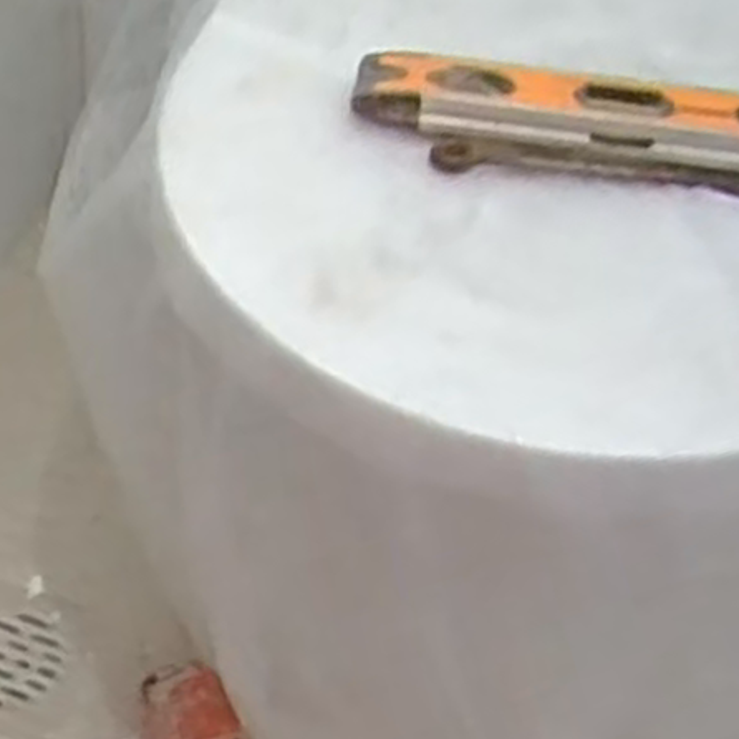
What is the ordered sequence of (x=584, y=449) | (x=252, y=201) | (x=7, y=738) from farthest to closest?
(x=7, y=738) → (x=252, y=201) → (x=584, y=449)

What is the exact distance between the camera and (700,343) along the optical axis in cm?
48.8

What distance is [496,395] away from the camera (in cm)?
45.7

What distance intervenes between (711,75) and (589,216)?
11.8cm

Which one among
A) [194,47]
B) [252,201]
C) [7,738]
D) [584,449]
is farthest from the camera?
[7,738]

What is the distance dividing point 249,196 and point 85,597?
44.9 centimetres

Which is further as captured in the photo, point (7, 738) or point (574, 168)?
point (7, 738)

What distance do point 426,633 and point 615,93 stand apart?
240 millimetres

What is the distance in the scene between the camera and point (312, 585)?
1.779ft

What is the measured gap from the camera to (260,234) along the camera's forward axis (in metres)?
0.493

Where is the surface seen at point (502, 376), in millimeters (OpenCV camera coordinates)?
(48, 3, 466)

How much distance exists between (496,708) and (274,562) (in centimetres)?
11.3

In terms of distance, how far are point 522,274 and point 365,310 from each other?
0.071 meters

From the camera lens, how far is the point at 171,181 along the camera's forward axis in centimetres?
51.1

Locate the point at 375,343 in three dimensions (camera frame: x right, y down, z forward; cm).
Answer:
(0.2, -0.9, 46.6)

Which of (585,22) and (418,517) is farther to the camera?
(585,22)

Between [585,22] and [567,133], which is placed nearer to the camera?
[567,133]

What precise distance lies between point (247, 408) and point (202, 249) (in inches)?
2.46

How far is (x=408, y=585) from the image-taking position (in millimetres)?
515

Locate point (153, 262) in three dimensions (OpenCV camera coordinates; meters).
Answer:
(-0.088, -0.043, 0.519)

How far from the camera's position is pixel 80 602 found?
2.847 feet

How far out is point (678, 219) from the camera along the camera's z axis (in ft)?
1.746

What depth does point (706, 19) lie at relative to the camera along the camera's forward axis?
61.9 cm
